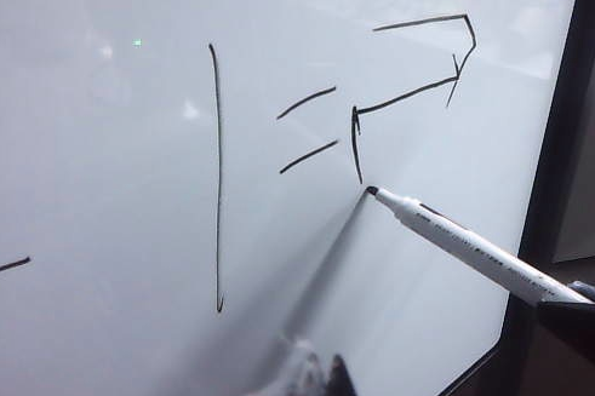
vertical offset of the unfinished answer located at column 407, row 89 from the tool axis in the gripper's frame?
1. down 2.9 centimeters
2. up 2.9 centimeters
1
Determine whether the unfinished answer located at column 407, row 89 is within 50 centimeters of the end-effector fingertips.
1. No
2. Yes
2
